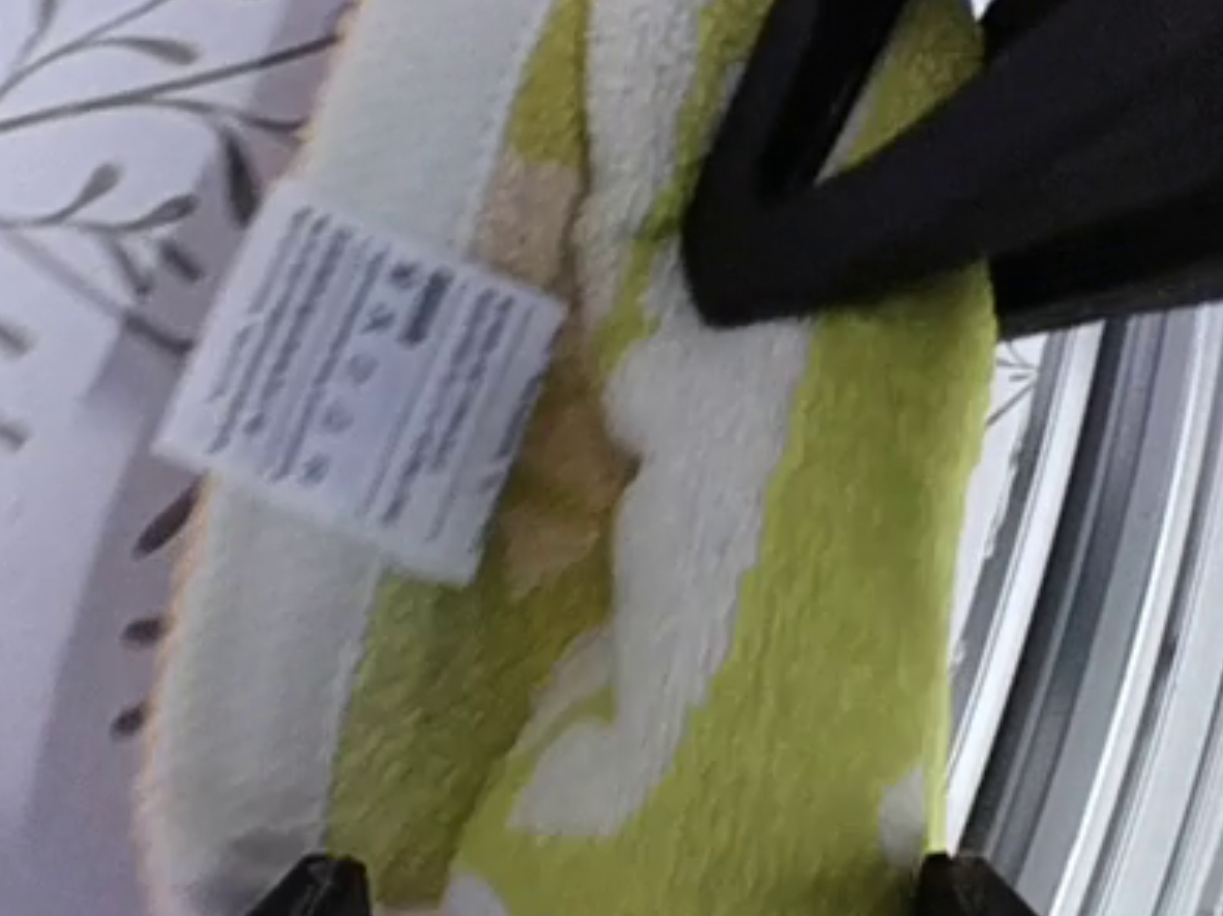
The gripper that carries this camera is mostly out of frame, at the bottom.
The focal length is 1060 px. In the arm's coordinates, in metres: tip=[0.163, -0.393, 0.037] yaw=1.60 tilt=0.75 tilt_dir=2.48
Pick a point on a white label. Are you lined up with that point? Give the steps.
White label: pixel (361, 380)
Spot straight below the gripper: (643, 908)
Error right in the picture ≈ -0.020 m
Error up in the picture ≈ 0.053 m
Picture right, in the arm's axes = (cos(yaw), sin(yaw)) = (cos(1.60), sin(1.60)) = (-0.029, 1.000)
Picture up, in the arm's axes = (-sin(yaw), cos(yaw)) = (-1.000, -0.029)
Move = error right × picture right + error up × picture up = -0.020 × (-0.029, 1.000) + 0.053 × (-1.000, -0.029) = (-0.052, -0.022) m
Target = tip + move = (0.163, -0.393) + (-0.052, -0.022) = (0.111, -0.415) m
Length of the move = √((-0.052)² + (-0.022)²) = 0.056 m
Lined up (within 0.02 m)? 0.056 ≥ 0.02, so no
